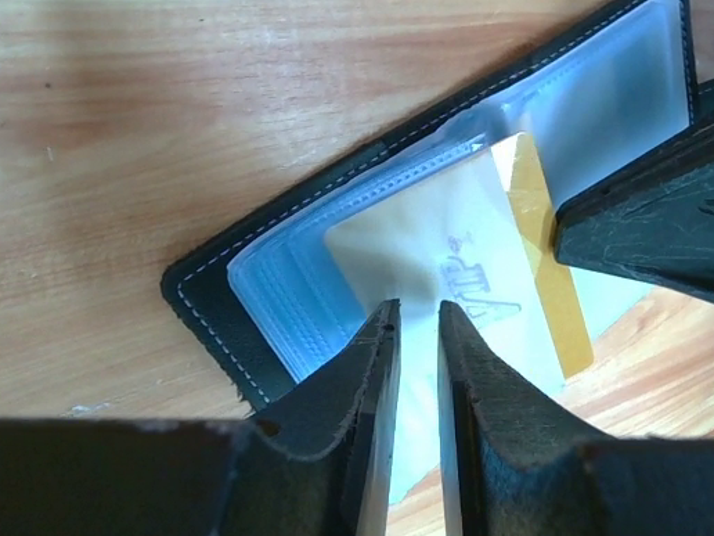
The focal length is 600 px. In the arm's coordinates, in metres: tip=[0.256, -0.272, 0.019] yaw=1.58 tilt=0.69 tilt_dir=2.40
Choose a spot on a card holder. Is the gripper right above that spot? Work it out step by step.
Card holder: at (595, 93)
Where the gripper would land: (391, 289)
Offset right in the picture ≈ 0.058 m
Offset up in the picture ≈ 0.048 m
Picture right, in the arm's axes = (cos(yaw), sin(yaw)) = (cos(1.58), sin(1.58)) = (-0.009, 1.000)
Picture up, in the arm's axes = (-sin(yaw), cos(yaw)) = (-1.000, -0.009)
Move = offset right * picture right + offset up * picture up = 0.058 * (-0.009, 1.000) + 0.048 * (-1.000, -0.009) = (-0.049, 0.058) m
Goal = tip + move = (0.256, -0.272) + (-0.049, 0.058) = (0.207, -0.214) m
Distance to move = sqrt((-0.049)^2 + 0.058^2) = 0.076 m
Lined up (within 0.02 m)? 0.076 >= 0.02, so no
